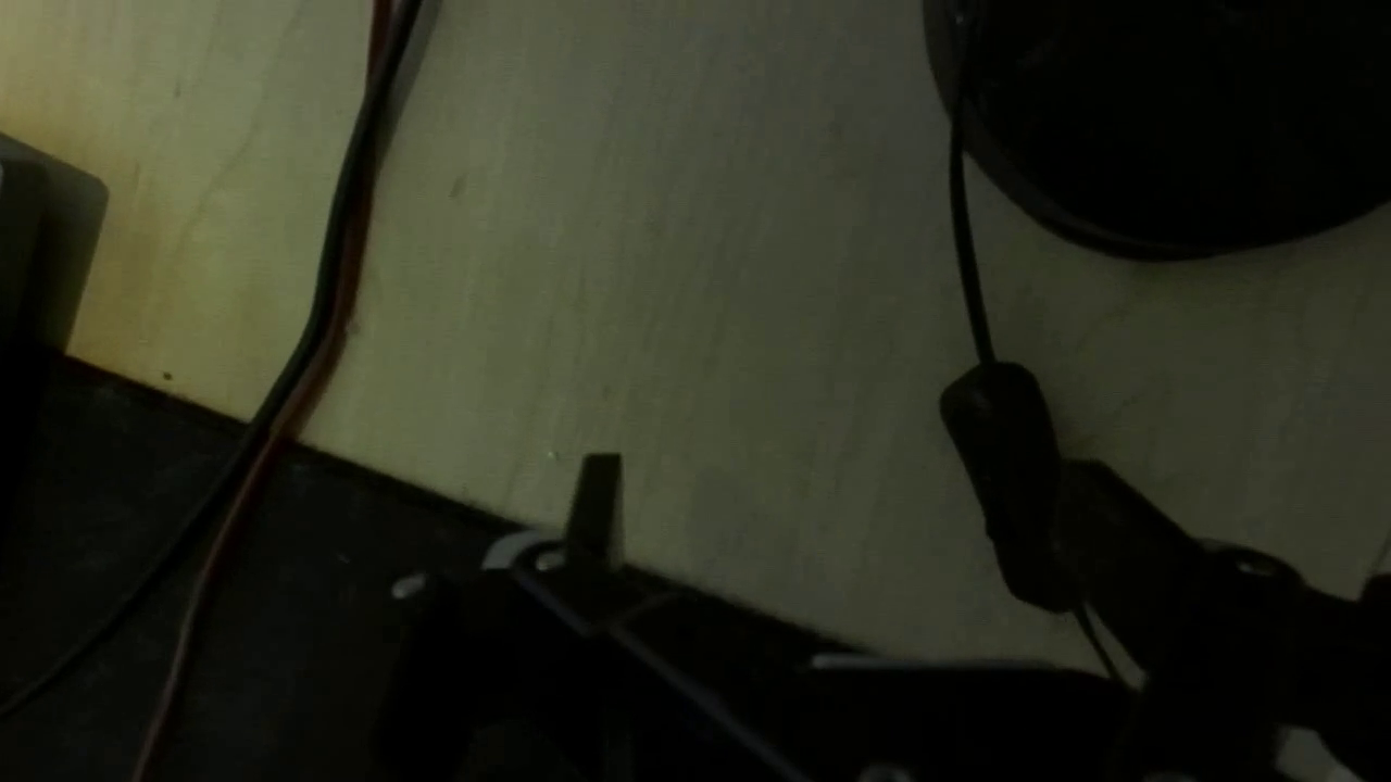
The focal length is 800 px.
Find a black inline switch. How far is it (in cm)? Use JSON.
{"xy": [997, 419], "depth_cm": 18.1}
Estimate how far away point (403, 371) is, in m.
0.198
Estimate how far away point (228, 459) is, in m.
0.202
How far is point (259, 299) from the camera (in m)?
0.196
